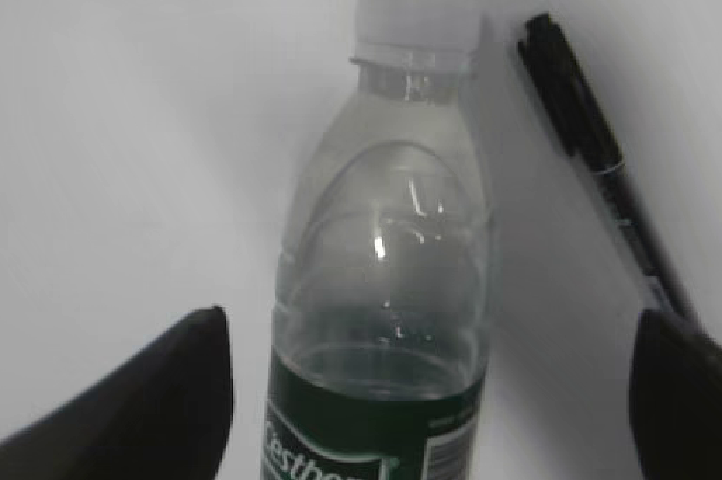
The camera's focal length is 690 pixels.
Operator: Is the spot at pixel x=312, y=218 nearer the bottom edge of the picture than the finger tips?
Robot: No.
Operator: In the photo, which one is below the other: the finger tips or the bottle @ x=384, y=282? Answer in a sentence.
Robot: The finger tips appear below the bottle @ x=384, y=282 in the photo.
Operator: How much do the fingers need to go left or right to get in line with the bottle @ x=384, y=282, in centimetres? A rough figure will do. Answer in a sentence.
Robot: I need to move sideways to line up with the bottle @ x=384, y=282, and the move is 1 centimetre left.
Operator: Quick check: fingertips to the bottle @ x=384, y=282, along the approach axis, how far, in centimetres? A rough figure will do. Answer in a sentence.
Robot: Along where the gripper points, the separation between its tips and the bottle @ x=384, y=282 is 5 centimetres.
